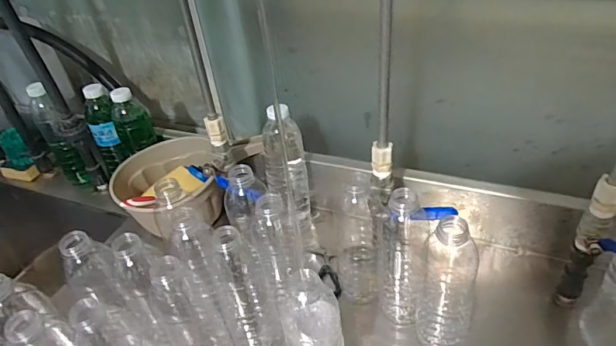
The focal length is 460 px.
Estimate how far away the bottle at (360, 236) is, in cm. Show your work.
Endpoints: (354, 184), (358, 302)
Physical size ≈ 15.6 cm
Size in pixels = √((358 - 354)² + (302 - 184)²) = 118 px
Depth = focal length × physical size / size in pixels = 460 × 15.6 / 118 = 60.8 cm
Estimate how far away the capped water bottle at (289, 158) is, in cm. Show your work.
Endpoints: (282, 103), (302, 231)
Physical size ≈ 20.0 cm
Size in pixels = √((302 - 282)² + (231 - 103)²) = 130 px
Depth = focal length × physical size / size in pixels = 460 × 20.0 / 130 = 70.8 cm
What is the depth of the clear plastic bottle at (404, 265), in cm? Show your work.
Endpoints: (412, 190), (392, 322)
Physical size ≈ 16.9 cm
Size in pixels = √((412 - 392)² + (322 - 190)²) = 134 px
Depth = focal length × physical size / size in pixels = 460 × 16.9 / 134 = 58.0 cm
